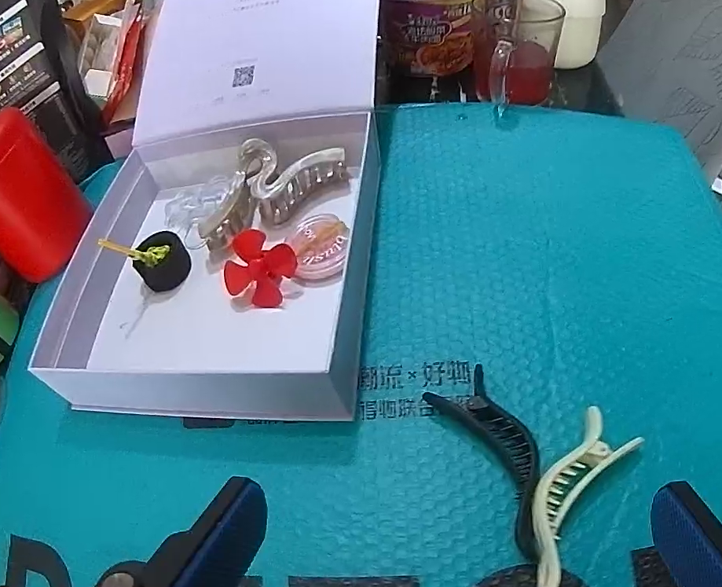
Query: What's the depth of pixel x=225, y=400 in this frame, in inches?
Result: 10.4
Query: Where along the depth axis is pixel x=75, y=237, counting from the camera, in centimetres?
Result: 40.7
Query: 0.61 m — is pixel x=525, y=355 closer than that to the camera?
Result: yes
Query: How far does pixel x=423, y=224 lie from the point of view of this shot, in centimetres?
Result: 35.0
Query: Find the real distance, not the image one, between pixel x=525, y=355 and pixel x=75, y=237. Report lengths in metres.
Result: 0.411
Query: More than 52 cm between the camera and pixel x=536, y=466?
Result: no
